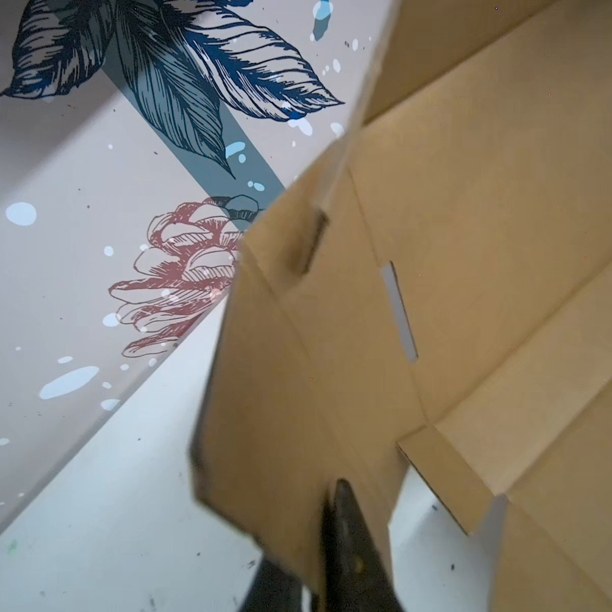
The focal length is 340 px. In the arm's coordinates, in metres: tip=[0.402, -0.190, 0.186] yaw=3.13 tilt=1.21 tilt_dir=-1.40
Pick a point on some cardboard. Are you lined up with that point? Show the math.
Cardboard: pixel (560, 189)
Going straight down, the gripper lands at: (438, 555)
Gap right in the image ≈ 0.115 m
Gap up in the image ≈ 0.129 m
Image right, in the arm's axes = (cos(yaw), sin(yaw)) = (cos(3.13), sin(3.13)) = (-1.000, 0.012)
Image up, in the arm's axes = (-sin(yaw), cos(yaw)) = (-0.012, -1.000)
Move = gap right · image right + gap up · image up = 0.115 · (-1.000, 0.012) + 0.129 · (-0.012, -1.000) = (-0.117, -0.128) m
New position = tip + move = (0.402, -0.190) + (-0.117, -0.128) = (0.285, -0.318) m
Distance to move = √((-0.117)² + (-0.128)²) = 0.173 m
Lined up (within 0.02 m)? 0.173 ≥ 0.02, so no
